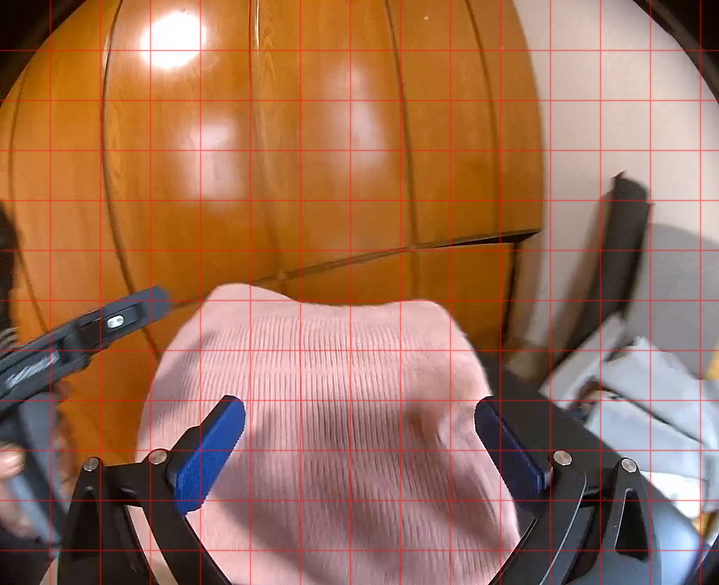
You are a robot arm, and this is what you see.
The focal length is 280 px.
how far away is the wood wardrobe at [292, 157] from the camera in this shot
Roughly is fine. Looks like 0.63 m.
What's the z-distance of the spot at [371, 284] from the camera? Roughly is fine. 0.87 m from the camera.
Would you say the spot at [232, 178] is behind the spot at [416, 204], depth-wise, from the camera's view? no
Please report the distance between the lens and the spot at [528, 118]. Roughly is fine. I'd estimate 0.84 m.
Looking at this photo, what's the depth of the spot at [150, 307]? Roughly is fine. 0.18 m.
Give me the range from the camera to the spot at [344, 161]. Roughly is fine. The depth is 0.69 m.
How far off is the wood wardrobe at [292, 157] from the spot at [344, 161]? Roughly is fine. Estimated: 0.15 m.
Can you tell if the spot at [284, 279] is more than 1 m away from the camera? no
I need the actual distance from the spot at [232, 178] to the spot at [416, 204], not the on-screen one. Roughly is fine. Roughly 0.56 m in a straight line.
